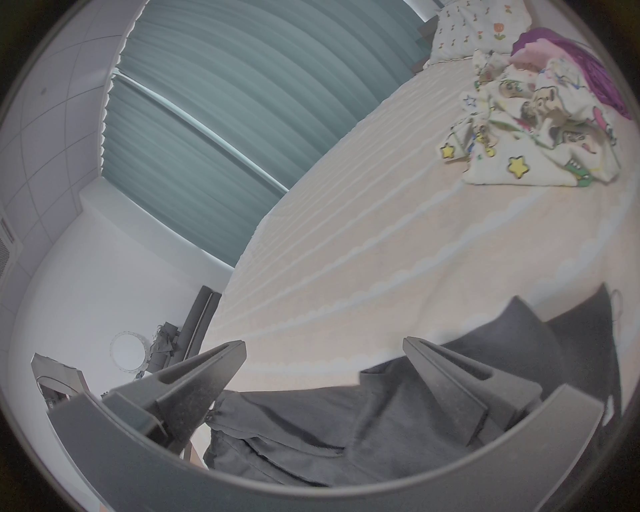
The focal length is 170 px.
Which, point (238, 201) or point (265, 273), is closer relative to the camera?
point (265, 273)

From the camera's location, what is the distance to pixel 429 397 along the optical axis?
0.085m

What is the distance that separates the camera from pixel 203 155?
125.8 centimetres

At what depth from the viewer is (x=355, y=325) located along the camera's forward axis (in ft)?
0.606

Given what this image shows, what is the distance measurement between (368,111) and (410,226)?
4.355ft

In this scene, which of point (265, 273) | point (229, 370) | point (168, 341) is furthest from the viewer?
point (168, 341)

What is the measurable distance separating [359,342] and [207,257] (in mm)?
2636

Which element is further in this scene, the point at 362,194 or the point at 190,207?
the point at 190,207

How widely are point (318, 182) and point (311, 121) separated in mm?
827

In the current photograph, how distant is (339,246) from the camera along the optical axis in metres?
0.296

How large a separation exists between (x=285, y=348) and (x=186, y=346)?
210.1 cm

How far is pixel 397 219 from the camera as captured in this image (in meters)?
0.223

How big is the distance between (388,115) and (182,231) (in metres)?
2.526

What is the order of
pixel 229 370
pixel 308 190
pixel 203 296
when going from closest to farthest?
pixel 229 370
pixel 308 190
pixel 203 296

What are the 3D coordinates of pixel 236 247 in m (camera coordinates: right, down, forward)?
(-1.074, -0.113, 2.121)

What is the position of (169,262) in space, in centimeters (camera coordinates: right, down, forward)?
(-199.9, 7.9, 185.2)

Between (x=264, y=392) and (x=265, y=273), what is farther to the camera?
(x=265, y=273)

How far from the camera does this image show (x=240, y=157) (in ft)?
4.274

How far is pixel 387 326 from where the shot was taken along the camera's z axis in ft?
0.508

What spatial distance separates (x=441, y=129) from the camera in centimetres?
23.6

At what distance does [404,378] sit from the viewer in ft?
0.345

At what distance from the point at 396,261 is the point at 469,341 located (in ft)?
0.377

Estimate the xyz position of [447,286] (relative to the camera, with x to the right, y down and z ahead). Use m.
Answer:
(0.112, 0.026, 0.129)
